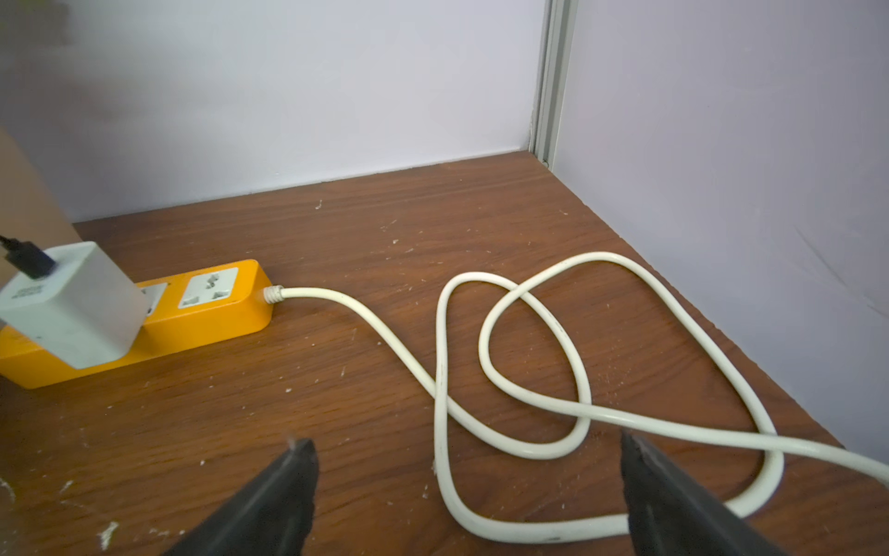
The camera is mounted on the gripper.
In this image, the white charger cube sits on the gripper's left.
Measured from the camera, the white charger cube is 18.7 cm away.
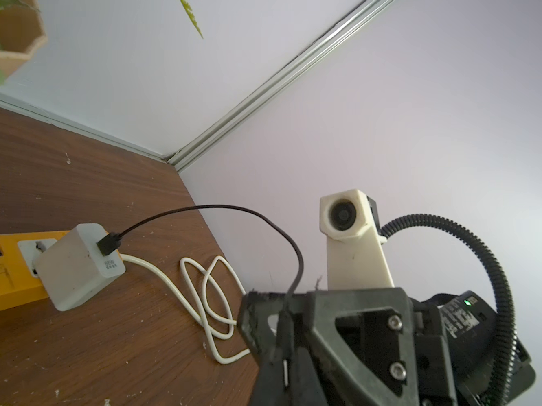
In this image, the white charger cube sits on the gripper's left.
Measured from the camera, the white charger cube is 22.3 cm away.
